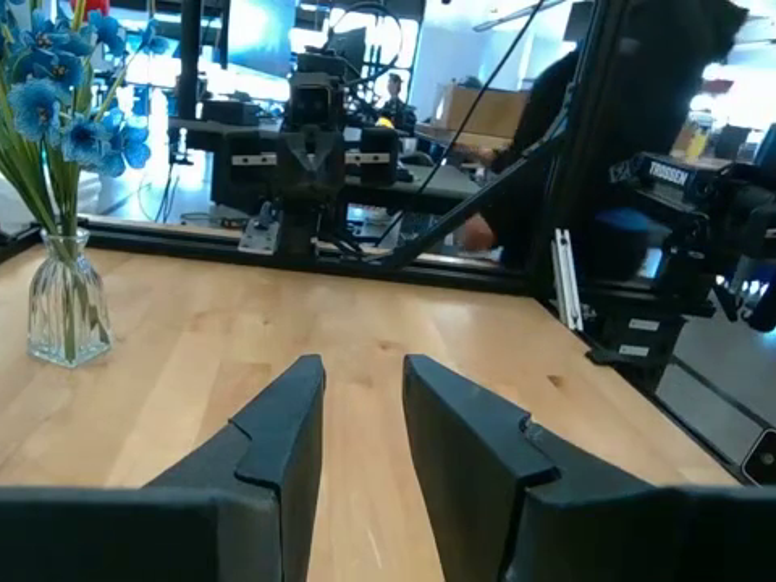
Compute the depth of the vase in camera coordinates. (Unit: cm) No need to be exact.
Answer: It's 46 cm away.
length the vase please
(Unit: cm) No need to be exact.
Answer: Approximately 11 cm.
